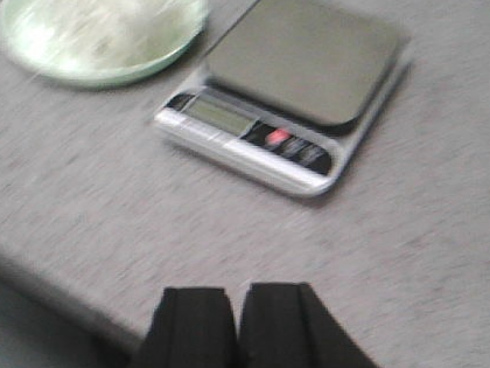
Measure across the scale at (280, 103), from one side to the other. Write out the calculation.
Real size ≈ 14.2 cm
Edge pixels: (218, 41), (364, 133)
Size in pixels = √((364 − 218)² + (133 − 41)²) = 173 px
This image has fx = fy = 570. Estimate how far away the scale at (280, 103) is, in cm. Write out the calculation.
Depth = focal length × real size / size in pixels = 570 × 14.2 / 173 = 46.8 cm
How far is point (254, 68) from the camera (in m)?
0.457
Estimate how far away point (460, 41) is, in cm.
55.4
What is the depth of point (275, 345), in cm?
9.2
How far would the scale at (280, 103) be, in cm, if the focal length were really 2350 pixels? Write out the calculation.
Depth = focal length × real size / size in pixels = 2350 × 14.2 / 173 = 192.9 cm
